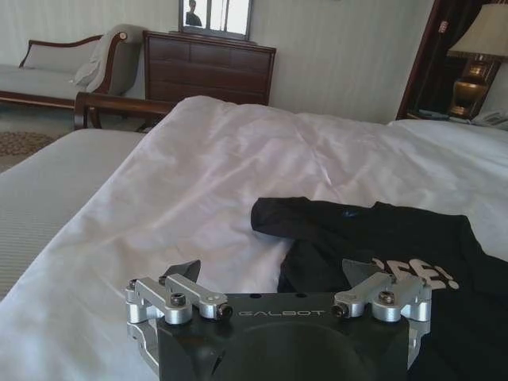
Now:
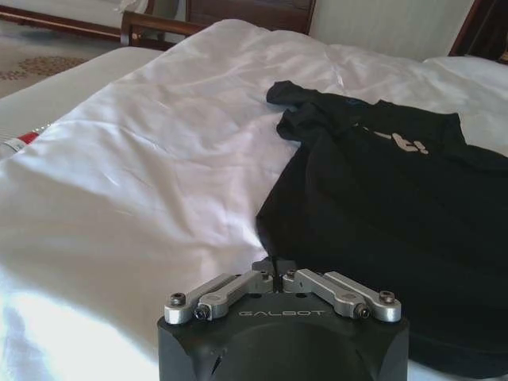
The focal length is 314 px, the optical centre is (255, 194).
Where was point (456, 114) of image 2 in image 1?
[464, 216]
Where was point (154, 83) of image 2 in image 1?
[110, 233]
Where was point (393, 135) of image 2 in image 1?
[410, 263]
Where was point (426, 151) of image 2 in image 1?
[455, 283]
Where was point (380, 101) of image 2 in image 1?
[377, 203]
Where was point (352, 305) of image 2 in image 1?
moved
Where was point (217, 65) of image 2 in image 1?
[187, 173]
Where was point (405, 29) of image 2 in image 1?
[358, 85]
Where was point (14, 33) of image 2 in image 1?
out of view
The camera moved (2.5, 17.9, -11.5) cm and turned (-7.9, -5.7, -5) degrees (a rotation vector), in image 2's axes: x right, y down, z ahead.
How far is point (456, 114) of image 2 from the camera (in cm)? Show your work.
In image 1: (464, 216)
Lens distortion: small
Without the rotation = (464, 216) rotated by (7.9, 5.7, 5) degrees = (510, 194)
Disparity in y = 194 - 114 = 80 px
Pixels from centre = 194 - 194 = 0 px
Depth = (focal length * move down - pixels from centre * move ahead) / disparity = (314 * 17.9 - 0 * (-11.5)) / 80 = (5620.6 - 0) / 80 = 5620.6 / 80 = 70.3 cm
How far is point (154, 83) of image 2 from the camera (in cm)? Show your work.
In image 1: (110, 233)
Lens distortion: small
Without the rotation = (110, 233) rotated by (7.9, 5.7, 5) degrees = (146, 178)
Disparity in y = 178 - 83 = 95 px
Pixels from centre = 178 - 194 = -16 px
Depth = (focal length * move down - pixels from centre * move ahead) / disparity = (314 * 17.9 - (-16) * (-11.5)) / 95 = (5620.6 - 184) / 95 = 5436.6 / 95 = 57.2 cm
